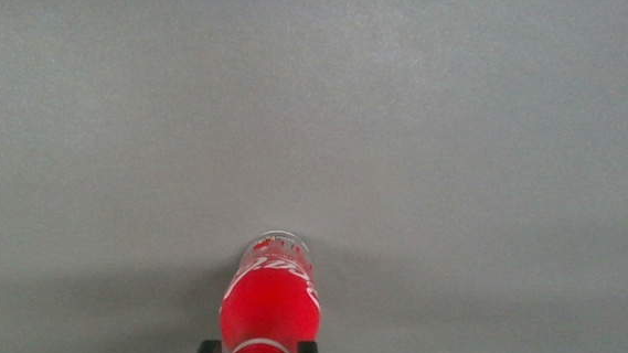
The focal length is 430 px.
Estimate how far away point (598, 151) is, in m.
0.311
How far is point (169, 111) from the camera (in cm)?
30.7
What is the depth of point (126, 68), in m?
0.303
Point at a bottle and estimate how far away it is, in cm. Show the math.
Position in the image: (268, 314)
Edge pixels: (221, 333), (316, 333)
Span in pixels = 316 - 221 = 95 px
True span: about 4.2 cm
Depth = focal length * true span / span in pixels = 430 * 4.2 / 95 = 19.0 cm
